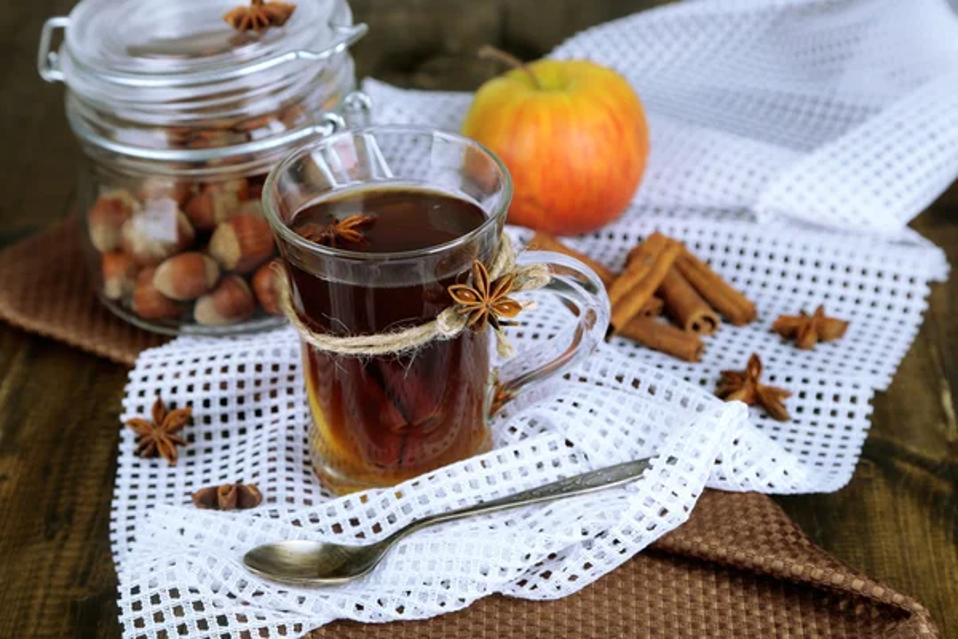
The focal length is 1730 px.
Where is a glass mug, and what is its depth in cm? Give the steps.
Position in the image: (411, 293)
Endpoints: (385, 127), (433, 468)
Size in the image = sqrt((433 - 385)^2 + (468 - 127)^2) = 344 px
Actual size ≈ 11.1 cm
Depth = focal length * actual size / size in the image = 1730 * 11.1 / 344 = 55.8 cm
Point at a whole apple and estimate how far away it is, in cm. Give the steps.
Position in the image: (564, 142)
Endpoints: (508, 72), (620, 213)
Size in the image = sqrt((620 - 508)^2 + (213 - 72)^2) = 180 px
Actual size ≈ 7.2 cm
Depth = focal length * actual size / size in the image = 1730 * 7.2 / 180 = 69.2 cm
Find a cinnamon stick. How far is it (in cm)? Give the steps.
Position in the image: (641, 278)
Endpoints: (610, 329), (666, 238)
Size in the image = sqrt((666 - 610)^2 + (329 - 238)^2) = 107 px
Actual size ≈ 4.1 cm
Depth = focal length * actual size / size in the image = 1730 * 4.1 / 107 = 66.3 cm
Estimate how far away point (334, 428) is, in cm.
56.9
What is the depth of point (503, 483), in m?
0.56
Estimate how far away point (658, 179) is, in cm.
72.8
